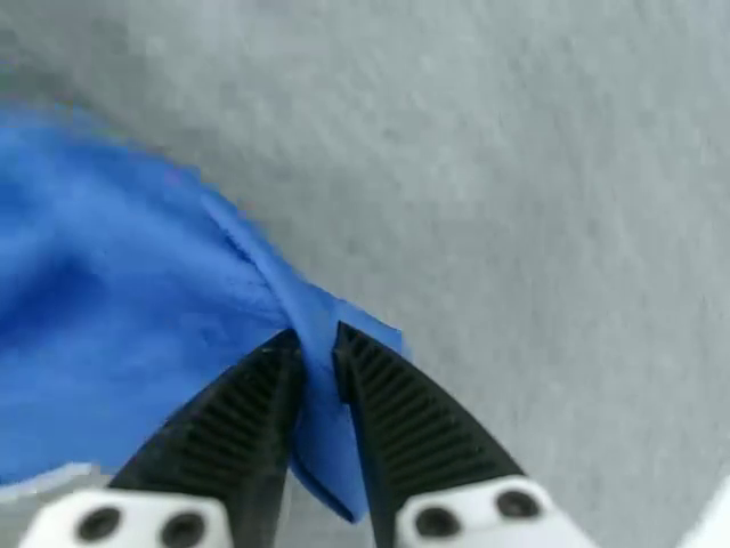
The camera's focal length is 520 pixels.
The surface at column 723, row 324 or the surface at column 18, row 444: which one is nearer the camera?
The surface at column 18, row 444, by the look of it.
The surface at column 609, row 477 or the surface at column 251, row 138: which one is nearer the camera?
The surface at column 251, row 138, by the look of it.
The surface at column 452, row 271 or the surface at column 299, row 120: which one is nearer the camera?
The surface at column 299, row 120, by the look of it.
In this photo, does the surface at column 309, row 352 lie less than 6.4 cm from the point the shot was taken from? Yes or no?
No.
